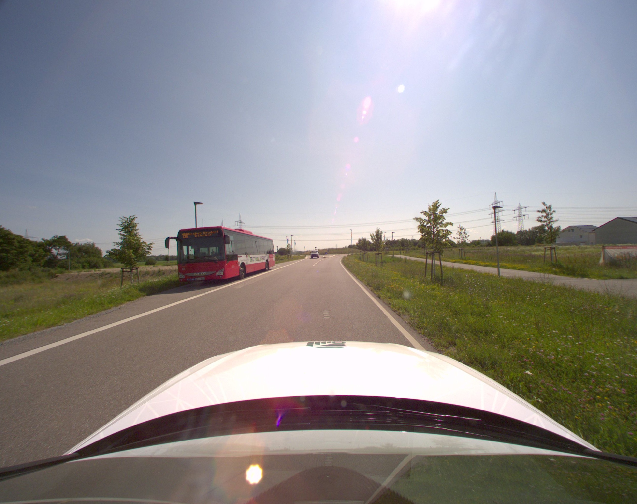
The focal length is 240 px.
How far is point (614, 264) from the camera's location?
18.4 metres

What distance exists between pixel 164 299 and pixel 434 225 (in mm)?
12591

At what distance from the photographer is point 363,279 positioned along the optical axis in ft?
42.3

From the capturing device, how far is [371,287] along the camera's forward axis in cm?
937

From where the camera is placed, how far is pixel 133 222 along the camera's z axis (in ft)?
42.1

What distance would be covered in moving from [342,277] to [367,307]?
283 inches

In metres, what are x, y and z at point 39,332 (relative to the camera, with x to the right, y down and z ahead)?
(-6.25, 1.78, 5.26)

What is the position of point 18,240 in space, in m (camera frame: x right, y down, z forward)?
(-74.31, -2.40, 58.17)

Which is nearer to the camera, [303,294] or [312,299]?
[312,299]

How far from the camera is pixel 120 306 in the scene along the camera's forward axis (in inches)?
308

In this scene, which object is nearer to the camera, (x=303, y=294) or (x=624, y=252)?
(x=303, y=294)

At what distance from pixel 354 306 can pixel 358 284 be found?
13.9ft

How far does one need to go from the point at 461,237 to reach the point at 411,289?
1250 inches

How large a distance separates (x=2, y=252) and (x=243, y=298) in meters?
85.7

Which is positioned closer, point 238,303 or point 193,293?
point 238,303

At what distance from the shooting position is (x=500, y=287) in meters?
10.1

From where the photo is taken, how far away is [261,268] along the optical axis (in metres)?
18.7

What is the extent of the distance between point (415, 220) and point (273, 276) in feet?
29.2

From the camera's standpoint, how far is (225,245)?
1240cm

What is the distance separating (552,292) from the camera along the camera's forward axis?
8470 millimetres

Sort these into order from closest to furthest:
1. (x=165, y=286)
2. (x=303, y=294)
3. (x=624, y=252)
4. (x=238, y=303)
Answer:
(x=238, y=303) → (x=303, y=294) → (x=165, y=286) → (x=624, y=252)

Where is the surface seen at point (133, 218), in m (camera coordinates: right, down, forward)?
(-10.31, -1.72, 13.00)

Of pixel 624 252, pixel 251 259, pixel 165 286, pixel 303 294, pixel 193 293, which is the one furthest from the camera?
pixel 624 252
